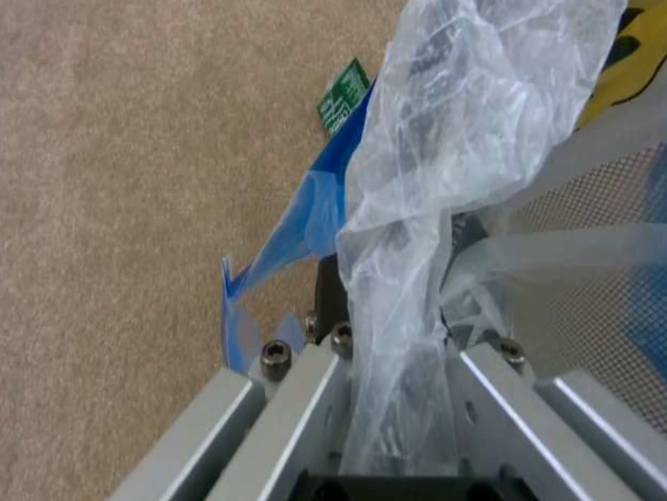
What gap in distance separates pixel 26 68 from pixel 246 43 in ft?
0.821

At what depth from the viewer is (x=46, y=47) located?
1.328 feet

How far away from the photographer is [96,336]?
33.0cm

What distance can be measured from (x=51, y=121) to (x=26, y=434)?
0.246m

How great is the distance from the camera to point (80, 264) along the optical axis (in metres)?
0.345

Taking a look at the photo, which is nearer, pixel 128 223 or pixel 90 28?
pixel 128 223

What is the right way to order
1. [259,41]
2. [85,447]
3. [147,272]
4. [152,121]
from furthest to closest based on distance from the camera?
[259,41], [152,121], [147,272], [85,447]

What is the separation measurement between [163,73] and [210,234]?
0.172 metres

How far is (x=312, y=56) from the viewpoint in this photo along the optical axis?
1.509 feet

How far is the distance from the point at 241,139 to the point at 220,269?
0.122m

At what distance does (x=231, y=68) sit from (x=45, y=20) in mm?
225

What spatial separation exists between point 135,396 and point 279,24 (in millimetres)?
378

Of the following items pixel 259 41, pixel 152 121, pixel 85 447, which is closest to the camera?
pixel 85 447

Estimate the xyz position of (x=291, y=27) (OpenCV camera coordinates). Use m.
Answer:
(-0.056, -0.226, 0.468)

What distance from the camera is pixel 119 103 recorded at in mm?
399

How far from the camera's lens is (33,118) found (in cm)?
37.9

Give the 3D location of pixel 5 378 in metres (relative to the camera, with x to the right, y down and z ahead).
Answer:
(-0.296, 0.087, 0.309)

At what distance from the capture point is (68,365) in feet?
1.048

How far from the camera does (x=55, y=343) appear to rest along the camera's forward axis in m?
0.323

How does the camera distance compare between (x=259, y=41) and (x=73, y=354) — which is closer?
(x=73, y=354)

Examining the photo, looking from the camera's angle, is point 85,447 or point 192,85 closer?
point 85,447

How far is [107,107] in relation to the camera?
0.395 metres

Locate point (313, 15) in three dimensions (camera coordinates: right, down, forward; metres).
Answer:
(-0.028, -0.244, 0.480)
